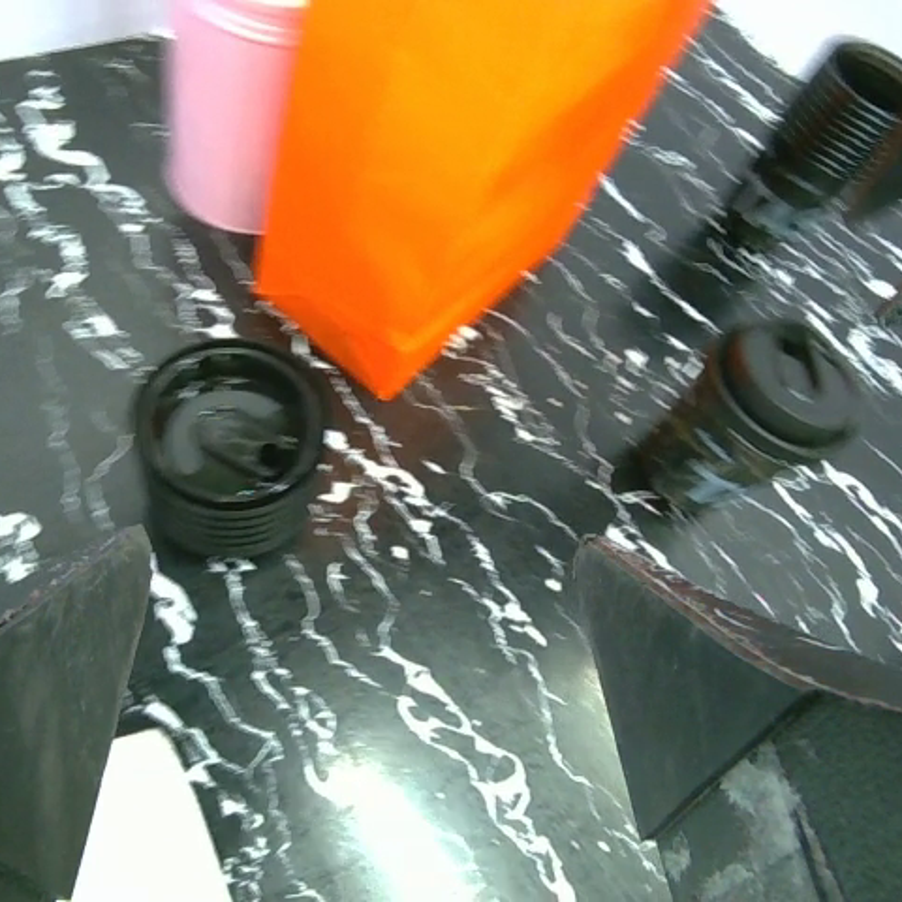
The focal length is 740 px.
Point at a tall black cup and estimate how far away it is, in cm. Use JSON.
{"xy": [769, 408], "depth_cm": 36.4}
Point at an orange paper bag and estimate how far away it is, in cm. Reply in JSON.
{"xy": [451, 132], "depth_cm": 29.4}
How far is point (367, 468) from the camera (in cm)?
42.3
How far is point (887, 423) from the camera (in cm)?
54.5
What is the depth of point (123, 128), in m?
0.51
